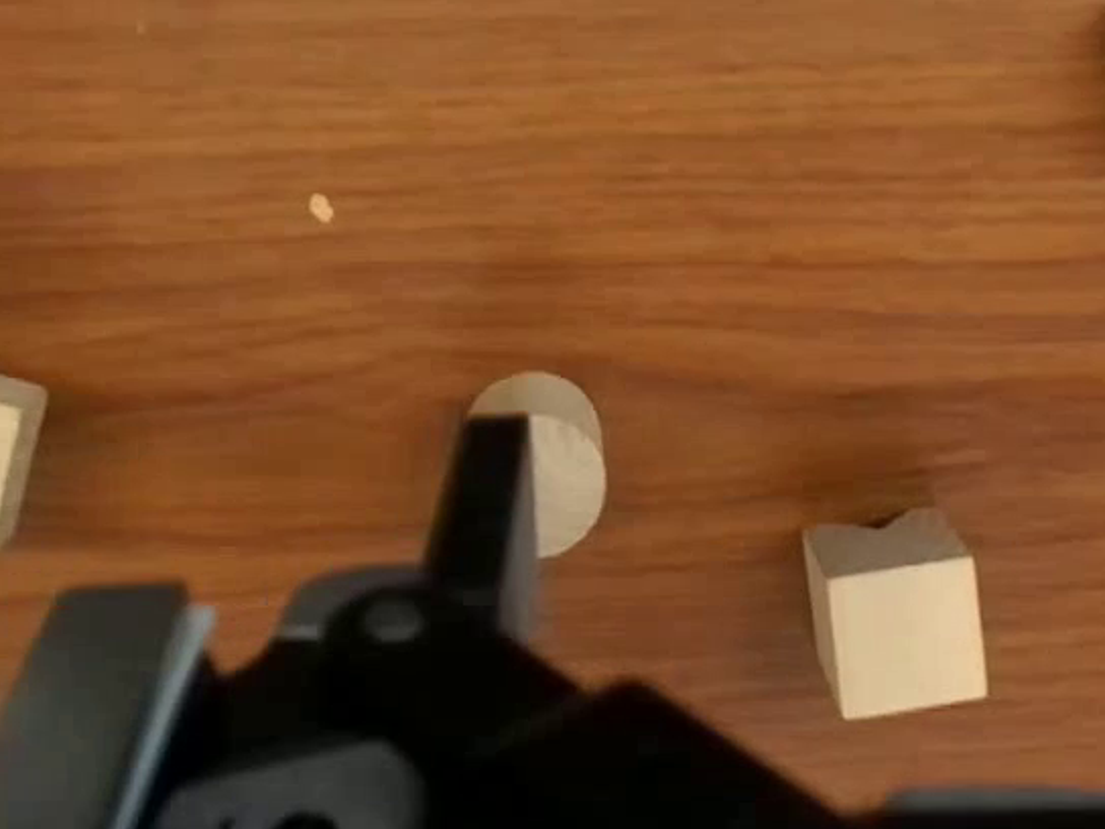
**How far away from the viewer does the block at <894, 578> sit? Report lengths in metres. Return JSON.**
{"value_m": 0.301}

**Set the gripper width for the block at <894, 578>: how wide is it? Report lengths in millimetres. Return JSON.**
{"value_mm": 33}

